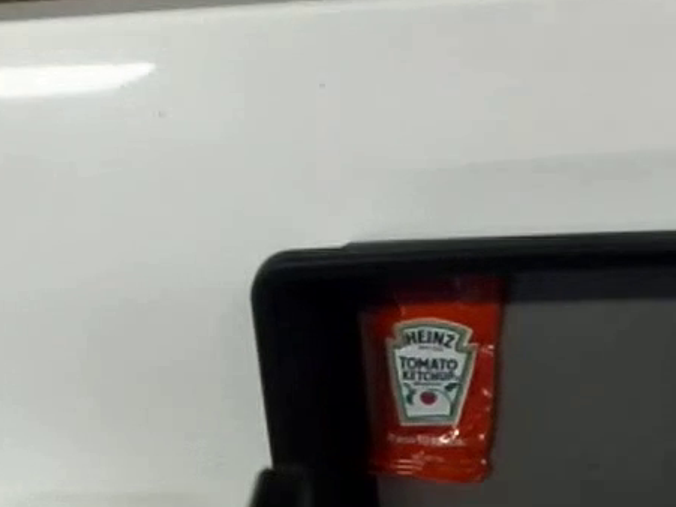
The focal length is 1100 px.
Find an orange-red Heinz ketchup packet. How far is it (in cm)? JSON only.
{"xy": [438, 326], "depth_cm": 31.9}
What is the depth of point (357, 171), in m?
0.309
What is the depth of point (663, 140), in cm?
29.3
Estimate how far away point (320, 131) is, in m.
0.305
